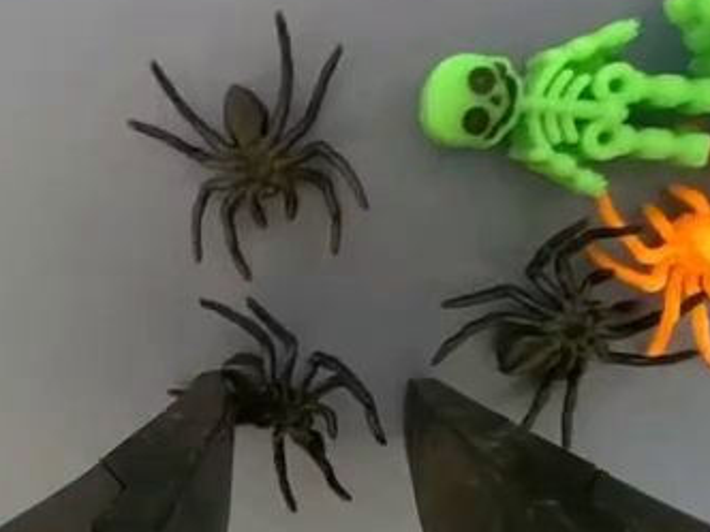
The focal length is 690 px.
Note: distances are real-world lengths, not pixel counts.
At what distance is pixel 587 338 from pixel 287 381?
0.141 feet

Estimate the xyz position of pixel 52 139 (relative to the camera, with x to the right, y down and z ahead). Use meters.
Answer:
(-0.045, -0.019, 0.098)

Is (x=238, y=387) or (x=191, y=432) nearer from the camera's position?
(x=191, y=432)

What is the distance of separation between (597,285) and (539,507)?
44 mm

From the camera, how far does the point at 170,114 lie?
0.319 feet

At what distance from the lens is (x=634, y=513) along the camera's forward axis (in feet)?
0.217

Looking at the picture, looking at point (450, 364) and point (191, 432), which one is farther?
point (450, 364)

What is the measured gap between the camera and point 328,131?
0.322ft

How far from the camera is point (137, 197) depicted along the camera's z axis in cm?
10.0

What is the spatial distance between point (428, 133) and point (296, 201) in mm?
20

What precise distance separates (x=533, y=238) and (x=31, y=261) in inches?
2.95

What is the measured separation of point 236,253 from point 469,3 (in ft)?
0.150

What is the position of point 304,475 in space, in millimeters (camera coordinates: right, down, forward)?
(-8, 34, 110)

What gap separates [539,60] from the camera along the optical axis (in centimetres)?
9.2

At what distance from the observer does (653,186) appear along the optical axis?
0.101 meters

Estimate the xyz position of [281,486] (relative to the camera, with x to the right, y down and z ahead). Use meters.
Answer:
(-0.012, 0.036, 0.110)

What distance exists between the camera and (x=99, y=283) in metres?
0.103

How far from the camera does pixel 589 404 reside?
107mm

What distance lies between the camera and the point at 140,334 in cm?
10.5

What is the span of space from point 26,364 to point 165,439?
0.139 ft

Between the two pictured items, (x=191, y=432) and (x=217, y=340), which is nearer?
(x=191, y=432)
